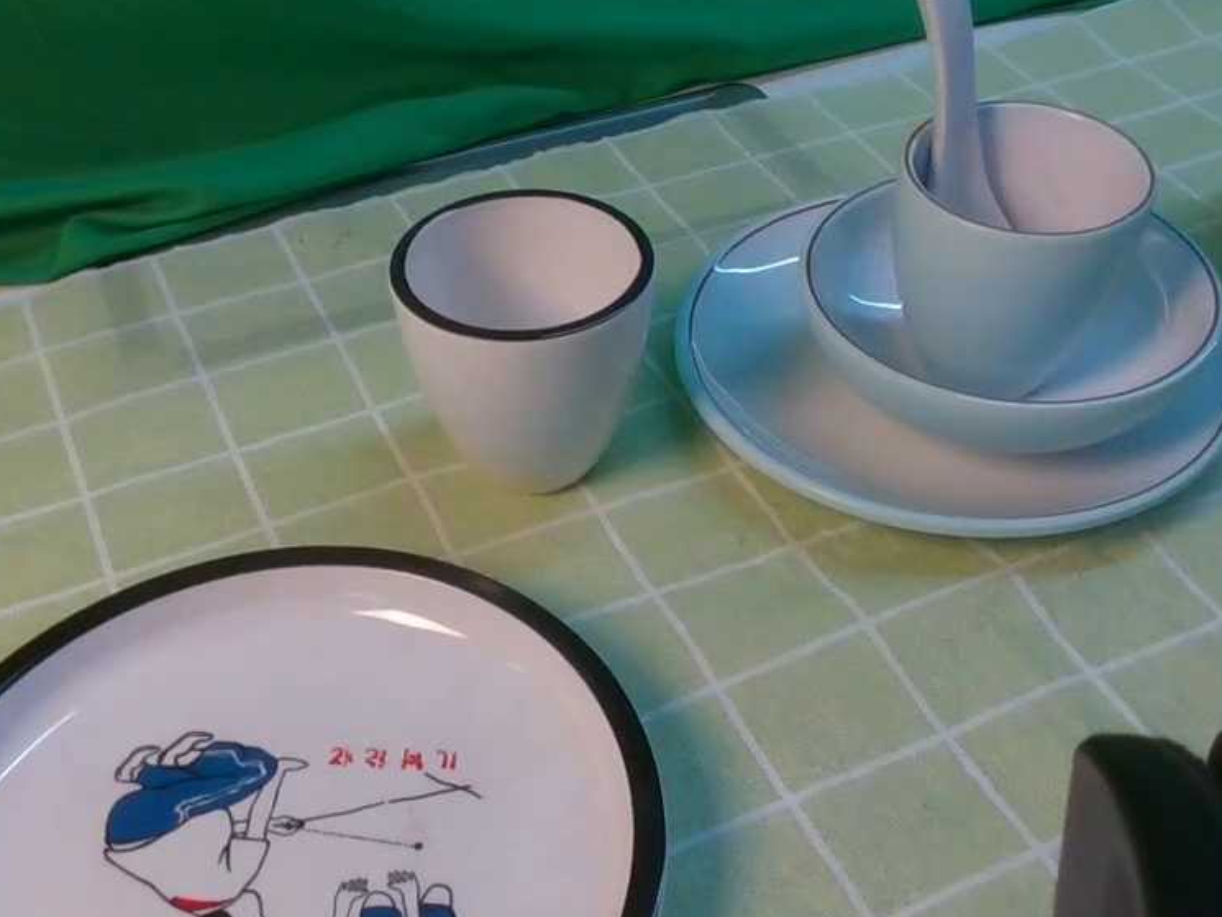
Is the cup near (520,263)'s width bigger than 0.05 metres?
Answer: Yes
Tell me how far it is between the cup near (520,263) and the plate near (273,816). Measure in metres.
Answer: 0.180 metres
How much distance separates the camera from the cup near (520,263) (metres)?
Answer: 0.453 metres
